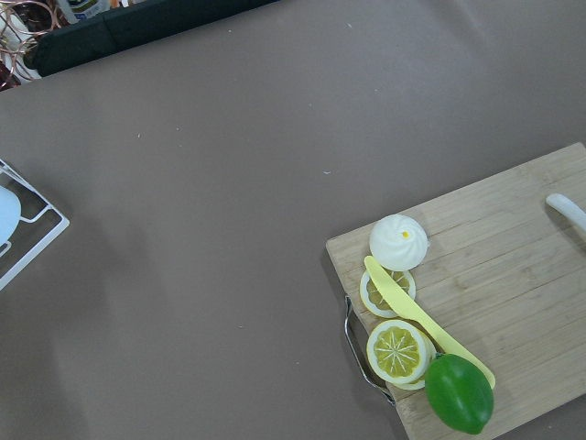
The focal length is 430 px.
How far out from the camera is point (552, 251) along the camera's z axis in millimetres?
459

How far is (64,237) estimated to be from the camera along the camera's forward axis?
0.47m

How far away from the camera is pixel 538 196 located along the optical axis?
479 mm

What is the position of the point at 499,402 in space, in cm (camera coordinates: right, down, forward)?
(19.8, 17.3, 40.9)

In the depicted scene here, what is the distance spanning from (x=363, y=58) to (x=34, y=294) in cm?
47.9

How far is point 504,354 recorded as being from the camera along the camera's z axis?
423mm

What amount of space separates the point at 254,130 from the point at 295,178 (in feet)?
0.26

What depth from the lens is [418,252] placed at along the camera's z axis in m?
0.42

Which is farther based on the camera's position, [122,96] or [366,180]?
[122,96]

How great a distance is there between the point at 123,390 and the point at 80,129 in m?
0.31

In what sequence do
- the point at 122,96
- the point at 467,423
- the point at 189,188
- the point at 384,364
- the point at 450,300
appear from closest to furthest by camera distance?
the point at 467,423
the point at 384,364
the point at 450,300
the point at 189,188
the point at 122,96

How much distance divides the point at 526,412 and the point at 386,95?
380 mm

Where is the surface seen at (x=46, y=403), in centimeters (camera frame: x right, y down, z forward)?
(-24.4, 17.9, 41.9)

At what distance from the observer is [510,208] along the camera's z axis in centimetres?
47.4

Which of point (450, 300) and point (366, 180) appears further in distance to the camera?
point (366, 180)

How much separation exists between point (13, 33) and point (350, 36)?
0.43 meters

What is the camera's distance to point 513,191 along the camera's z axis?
1.577ft

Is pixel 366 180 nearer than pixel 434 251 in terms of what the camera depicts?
No

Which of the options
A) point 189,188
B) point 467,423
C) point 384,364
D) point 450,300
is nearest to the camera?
point 467,423

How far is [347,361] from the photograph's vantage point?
0.43m

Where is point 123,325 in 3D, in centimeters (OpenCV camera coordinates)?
(-17.7, 10.8, 44.4)

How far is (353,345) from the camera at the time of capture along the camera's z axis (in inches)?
17.29

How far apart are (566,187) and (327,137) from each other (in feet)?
0.91
